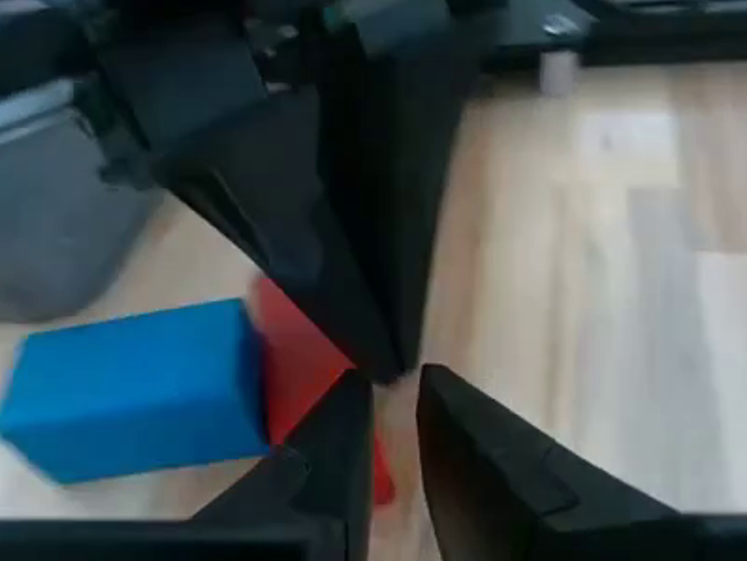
Operator: Should the gripper go down or up in the frame to narrow its gap to the blue block @ (x=132, y=400)?
A) up B) down
Robot: B
Operator: fingertips short of the small red block @ (x=298, y=377) after moving the gripper 3 inches forward?
A) No B) Yes
Robot: A
Operator: To line the gripper up with the blue block @ (x=132, y=400) along the image's horizontal axis, should it move left or right?
A) left B) right
Robot: A
Operator: Across the image, toward the small red block @ (x=298, y=377), which way does the blue block @ (x=132, y=400) need to go? Left or right?
A) left B) right
Robot: B
